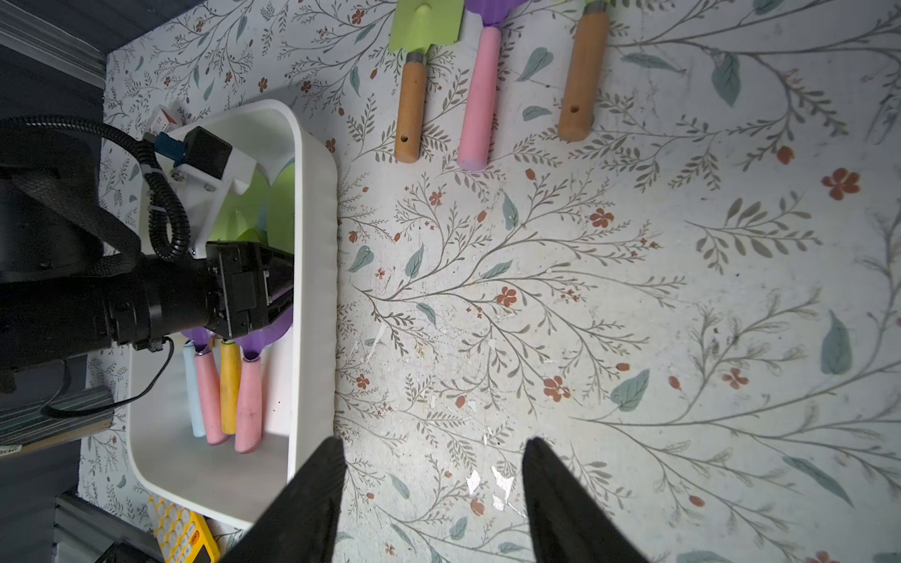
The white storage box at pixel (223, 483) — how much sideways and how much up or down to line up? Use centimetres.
21.1cm to the left and 22.2cm down
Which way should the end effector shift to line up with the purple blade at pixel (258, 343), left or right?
left
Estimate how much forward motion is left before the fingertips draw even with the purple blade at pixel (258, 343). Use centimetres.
19.4cm
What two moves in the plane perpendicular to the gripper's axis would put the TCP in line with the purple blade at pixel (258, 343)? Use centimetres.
18.2cm to the left and 11.1cm down
